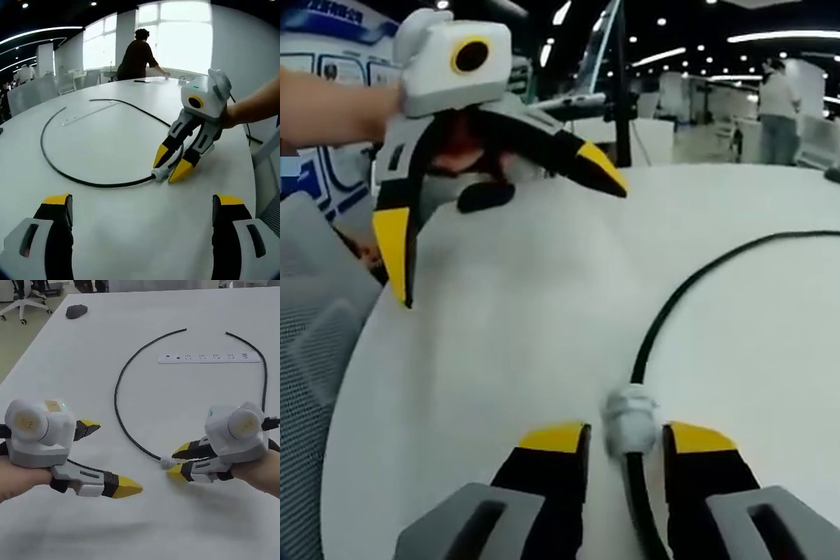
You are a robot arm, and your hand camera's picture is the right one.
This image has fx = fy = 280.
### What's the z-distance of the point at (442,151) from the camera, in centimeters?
19.4 centimeters

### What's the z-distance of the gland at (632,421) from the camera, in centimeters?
10.8 centimeters

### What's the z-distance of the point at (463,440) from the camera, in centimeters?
12.5 centimeters

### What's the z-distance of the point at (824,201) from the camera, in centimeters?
32.3 centimeters

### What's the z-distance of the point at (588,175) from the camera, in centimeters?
19.4 centimeters

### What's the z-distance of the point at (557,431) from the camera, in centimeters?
9.6 centimeters

